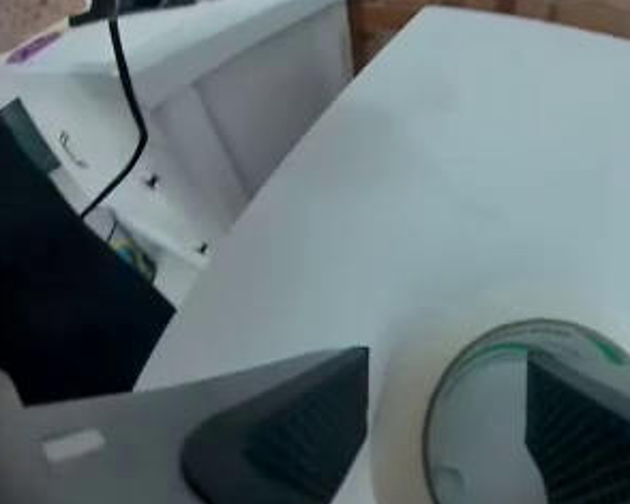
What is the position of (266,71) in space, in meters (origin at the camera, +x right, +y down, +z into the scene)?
(-0.088, -0.266, 0.467)

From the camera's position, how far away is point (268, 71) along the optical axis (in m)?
0.470

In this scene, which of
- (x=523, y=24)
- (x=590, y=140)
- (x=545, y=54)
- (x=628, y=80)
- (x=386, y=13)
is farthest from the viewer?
(x=386, y=13)

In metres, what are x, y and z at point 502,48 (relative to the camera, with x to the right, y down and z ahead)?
(0.242, -0.286, 0.337)

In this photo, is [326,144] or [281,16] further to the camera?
[281,16]

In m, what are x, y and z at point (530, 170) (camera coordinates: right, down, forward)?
(0.173, -0.065, 0.217)

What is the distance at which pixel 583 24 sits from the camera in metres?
0.344

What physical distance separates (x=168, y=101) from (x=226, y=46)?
0.337ft

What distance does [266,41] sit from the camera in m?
0.444

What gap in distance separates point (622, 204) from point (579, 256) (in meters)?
0.072

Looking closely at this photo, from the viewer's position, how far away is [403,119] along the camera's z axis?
0.295 meters

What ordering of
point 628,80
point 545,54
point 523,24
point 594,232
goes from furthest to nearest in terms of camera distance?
point 523,24 → point 545,54 → point 628,80 → point 594,232

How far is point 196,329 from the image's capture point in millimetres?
228

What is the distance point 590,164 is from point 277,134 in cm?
47.2

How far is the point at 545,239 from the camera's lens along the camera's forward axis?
182 millimetres

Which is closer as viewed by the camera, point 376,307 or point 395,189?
point 376,307

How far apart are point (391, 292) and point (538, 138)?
20.6 cm

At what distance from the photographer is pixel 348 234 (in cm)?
23.5

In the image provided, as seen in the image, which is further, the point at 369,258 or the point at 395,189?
the point at 395,189

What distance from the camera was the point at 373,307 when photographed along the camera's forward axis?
0.199 meters

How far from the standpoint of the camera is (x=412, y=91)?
0.319 metres

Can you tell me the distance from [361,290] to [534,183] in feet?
0.530

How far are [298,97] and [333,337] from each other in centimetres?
47.3
